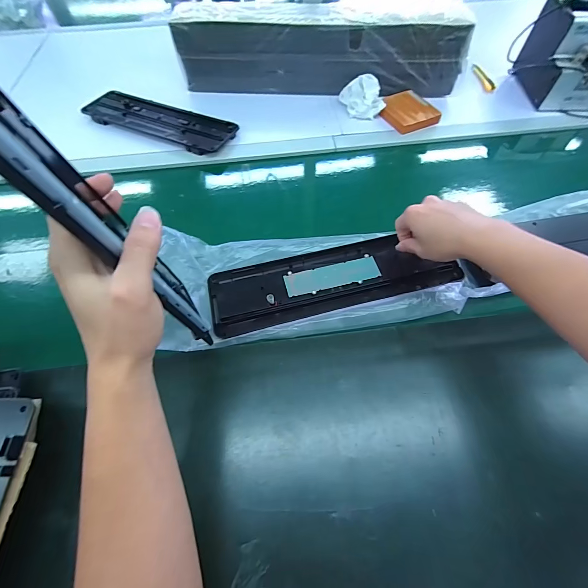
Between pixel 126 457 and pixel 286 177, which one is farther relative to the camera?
pixel 286 177

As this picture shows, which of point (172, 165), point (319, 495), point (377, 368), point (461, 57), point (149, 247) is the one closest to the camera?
point (149, 247)

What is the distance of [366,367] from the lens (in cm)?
38.8

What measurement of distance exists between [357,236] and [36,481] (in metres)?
0.491

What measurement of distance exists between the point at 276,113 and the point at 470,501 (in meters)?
0.770

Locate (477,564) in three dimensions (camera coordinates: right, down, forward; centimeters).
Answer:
(17.3, 25.6, 29.0)

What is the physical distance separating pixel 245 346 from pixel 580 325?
0.342 metres

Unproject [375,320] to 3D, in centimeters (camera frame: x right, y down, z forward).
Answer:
(10.9, 3.5, 41.3)

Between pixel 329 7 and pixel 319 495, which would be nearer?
pixel 319 495

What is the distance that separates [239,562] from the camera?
29.6 cm

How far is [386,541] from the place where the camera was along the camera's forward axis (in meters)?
0.300

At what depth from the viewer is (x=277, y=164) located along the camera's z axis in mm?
618

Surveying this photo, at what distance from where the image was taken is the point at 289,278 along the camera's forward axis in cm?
46.3

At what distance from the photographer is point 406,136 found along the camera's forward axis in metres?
0.663

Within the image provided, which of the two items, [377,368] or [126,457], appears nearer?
[126,457]

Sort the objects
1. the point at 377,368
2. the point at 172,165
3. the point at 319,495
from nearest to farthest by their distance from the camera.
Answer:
1. the point at 319,495
2. the point at 377,368
3. the point at 172,165

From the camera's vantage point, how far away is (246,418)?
36.2 centimetres

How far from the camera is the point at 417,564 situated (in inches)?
11.47

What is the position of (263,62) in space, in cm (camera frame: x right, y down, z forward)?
(-6.8, -51.4, 69.1)

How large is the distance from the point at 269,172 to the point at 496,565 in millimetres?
631

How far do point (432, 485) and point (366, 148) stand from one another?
0.593 meters

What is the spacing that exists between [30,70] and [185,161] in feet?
1.960

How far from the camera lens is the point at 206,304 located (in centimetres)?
43.2
